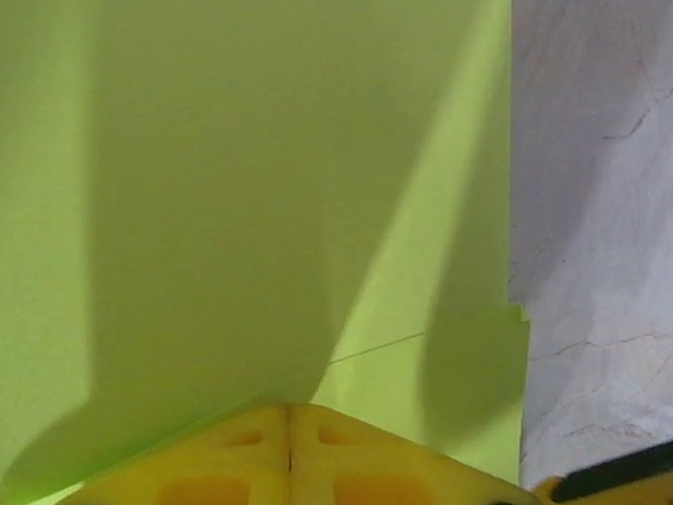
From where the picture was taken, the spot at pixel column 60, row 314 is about seven centimetres away.
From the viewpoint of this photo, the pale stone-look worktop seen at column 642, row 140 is sixteen centimetres away.
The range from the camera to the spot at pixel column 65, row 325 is seven centimetres.
